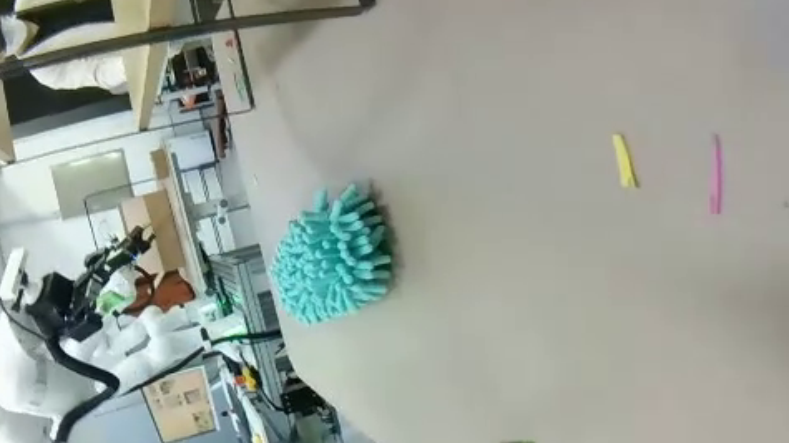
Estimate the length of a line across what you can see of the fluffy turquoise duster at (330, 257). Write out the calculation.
True size ≈ 10.6 cm
Opposite edges: (312, 209), (351, 311)
Apparent size = √((351 − 312)² + (311 − 209)²) = 109 px
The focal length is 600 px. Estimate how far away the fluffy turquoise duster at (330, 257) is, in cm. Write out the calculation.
Depth = focal length × true size / apparent size = 600 × 10.6 / 109 = 58.3 cm
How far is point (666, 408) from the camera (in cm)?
24.4
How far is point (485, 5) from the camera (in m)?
0.29
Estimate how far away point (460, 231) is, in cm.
38.6
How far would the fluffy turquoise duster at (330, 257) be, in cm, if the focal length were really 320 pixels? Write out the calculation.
Depth = focal length × true size / apparent size = 320 × 10.6 / 109 = 31.1 cm
